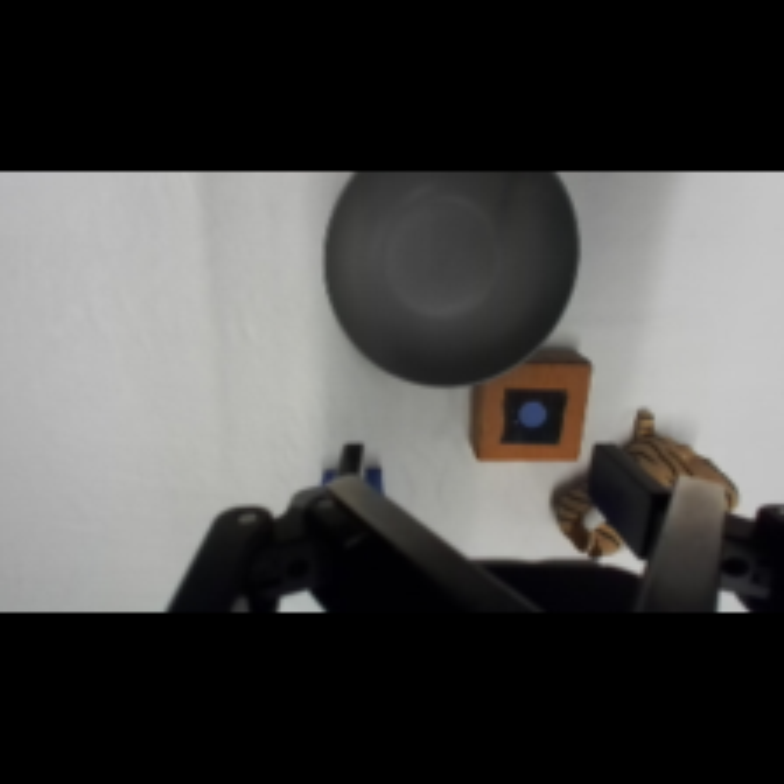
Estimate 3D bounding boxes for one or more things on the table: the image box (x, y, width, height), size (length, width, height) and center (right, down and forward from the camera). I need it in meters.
dark gray bowl: [326, 172, 255, 216]; [0.178, 0.158, 0.056]; [0.042, -0.091, 0.335] m

